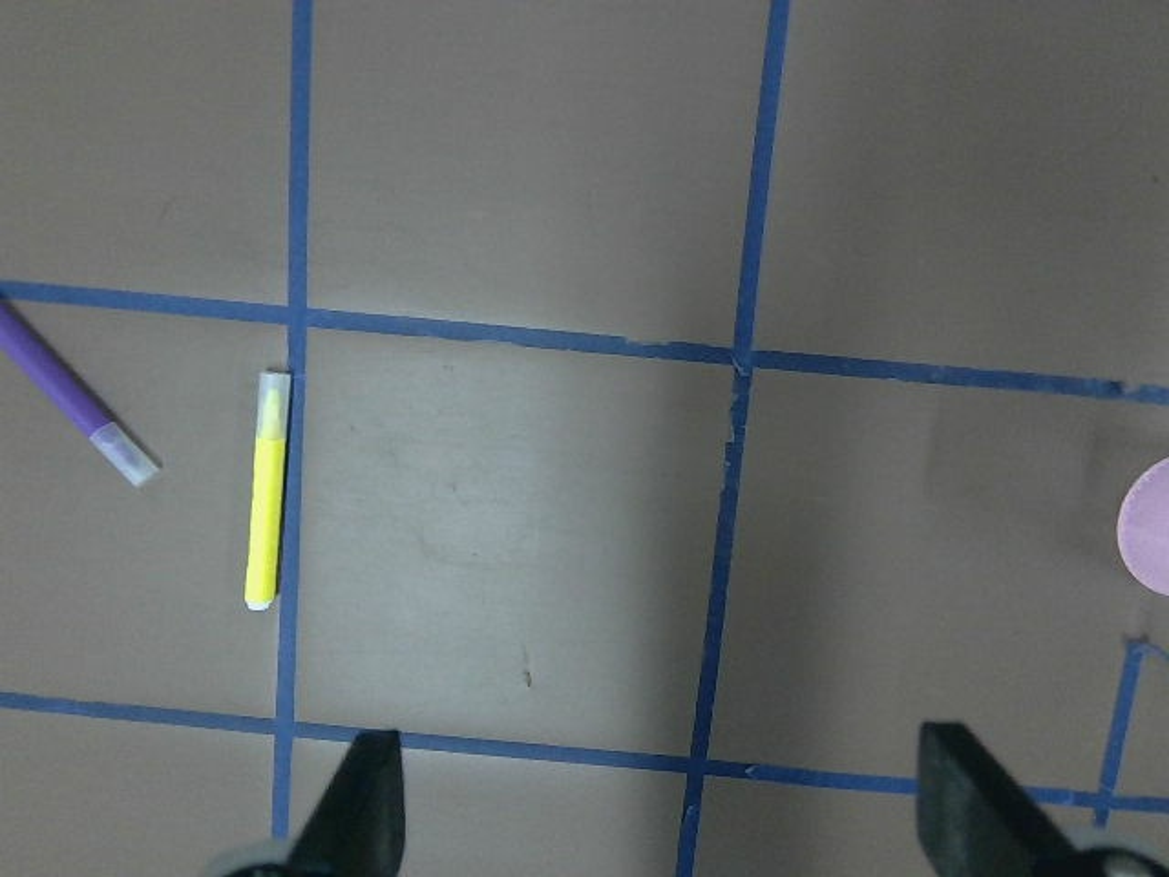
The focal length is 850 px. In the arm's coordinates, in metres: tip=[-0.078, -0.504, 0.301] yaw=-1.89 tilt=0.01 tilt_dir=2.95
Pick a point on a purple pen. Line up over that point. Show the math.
Purple pen: at (22, 346)
Where the gripper would land: (615, 478)
Error right in the image: about -0.316 m
Error up in the image: about 0.079 m
Image right, in the arm's axes = (cos(yaw), sin(yaw)) = (cos(-1.89), sin(-1.89)) = (-0.314, -0.949)
Image up, in the arm's axes = (-sin(yaw), cos(yaw)) = (0.949, -0.314)
Move = error right * image right + error up * image up = -0.316 * (-0.314, -0.949) + 0.079 * (0.949, -0.314) = (0.174, 0.275) m
New position = tip + move = (-0.078, -0.504) + (0.174, 0.275) = (0.096, -0.229) m
Distance to move = sqrt(0.174^2 + 0.275^2) = 0.325 m
Lined up before moving (within 0.02 m)? 0.325 >= 0.02, so no
